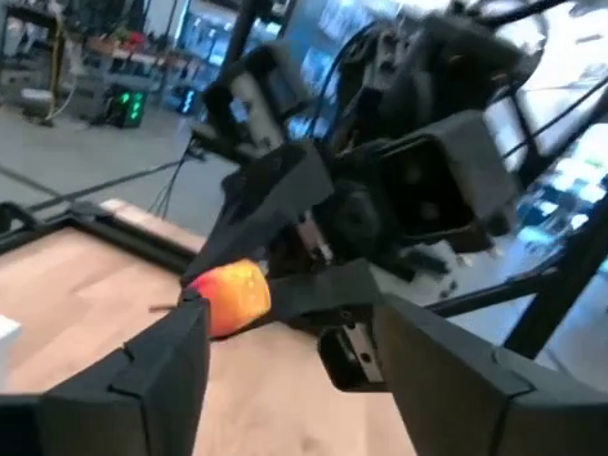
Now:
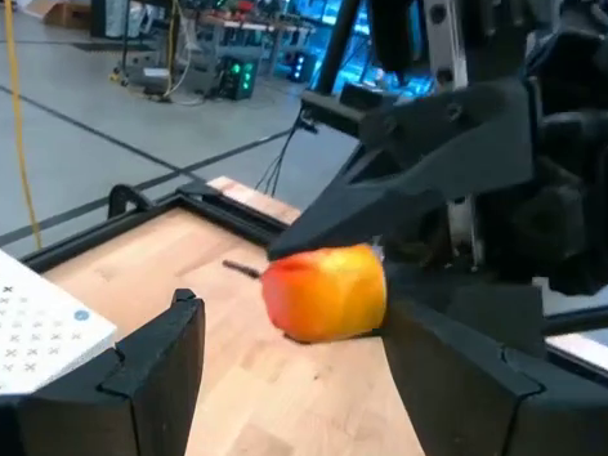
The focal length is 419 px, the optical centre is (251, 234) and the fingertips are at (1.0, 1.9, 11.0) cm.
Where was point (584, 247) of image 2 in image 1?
[381, 227]
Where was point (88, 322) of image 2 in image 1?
out of view
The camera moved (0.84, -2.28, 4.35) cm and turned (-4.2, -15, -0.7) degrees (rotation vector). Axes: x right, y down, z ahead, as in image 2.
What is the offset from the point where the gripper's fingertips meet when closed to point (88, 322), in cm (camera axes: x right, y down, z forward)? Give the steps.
In image 1: out of view, so can't triangulate
Depth ≈ 27.0 cm
Right of the camera = (x - centre x) * depth / focal length = (88 - 251) * 27.0 / 419 = -10.5 cm
Down from the camera = (y - centre y) * depth / focal length = (322 - 234) * 27.0 / 419 = 5.7 cm
Offset = (right, down, depth) - fingertips = (-10.5, 5.7, 27.0) - (1.0, 1.9, 11.0) = (-11.5, 3.8, 16.0) cm
Would closing now pinch that exact spot? no
